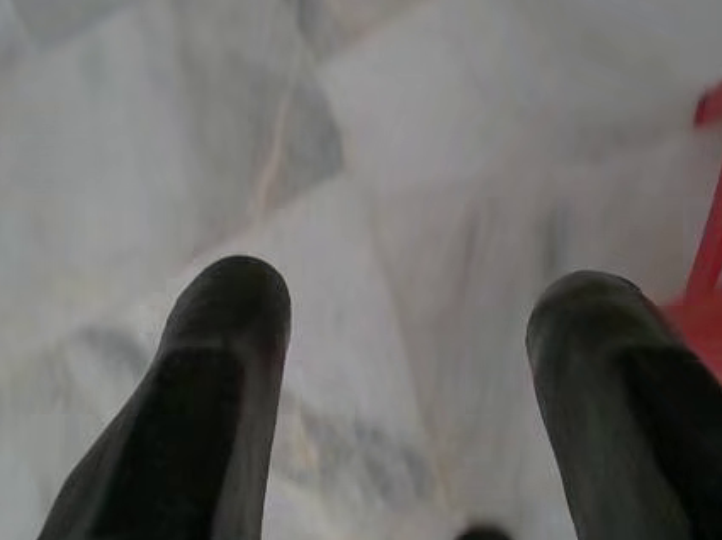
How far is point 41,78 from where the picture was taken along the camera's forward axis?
83.7 centimetres

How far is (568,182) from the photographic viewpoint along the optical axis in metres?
0.737

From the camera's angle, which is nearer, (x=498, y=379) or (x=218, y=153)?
(x=498, y=379)

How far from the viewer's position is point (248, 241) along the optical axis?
2.444 feet

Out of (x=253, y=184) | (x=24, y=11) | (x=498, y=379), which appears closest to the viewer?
(x=498, y=379)

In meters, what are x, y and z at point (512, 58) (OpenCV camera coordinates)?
(0.176, -0.248, 0.803)

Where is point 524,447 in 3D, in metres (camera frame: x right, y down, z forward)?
(0.157, 0.171, 0.659)

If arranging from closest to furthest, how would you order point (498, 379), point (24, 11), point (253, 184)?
1. point (498, 379)
2. point (253, 184)
3. point (24, 11)

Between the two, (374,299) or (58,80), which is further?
(58,80)

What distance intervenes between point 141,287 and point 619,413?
72.4 centimetres

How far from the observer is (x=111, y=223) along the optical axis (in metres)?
0.778

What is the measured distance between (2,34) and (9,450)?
1.684 ft

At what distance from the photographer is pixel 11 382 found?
2.398ft

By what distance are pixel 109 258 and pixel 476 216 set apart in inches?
16.03

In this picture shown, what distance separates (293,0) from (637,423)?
0.842 metres

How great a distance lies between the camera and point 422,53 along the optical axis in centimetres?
80.5

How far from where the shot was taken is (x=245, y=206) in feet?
2.490

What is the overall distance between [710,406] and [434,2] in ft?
2.723

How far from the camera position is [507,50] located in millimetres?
807

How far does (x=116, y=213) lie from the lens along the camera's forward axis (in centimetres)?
78.1

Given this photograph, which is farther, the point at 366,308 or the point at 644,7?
the point at 644,7

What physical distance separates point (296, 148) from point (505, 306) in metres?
0.291

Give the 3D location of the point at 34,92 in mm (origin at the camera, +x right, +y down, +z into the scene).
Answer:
(-400, -217, 834)
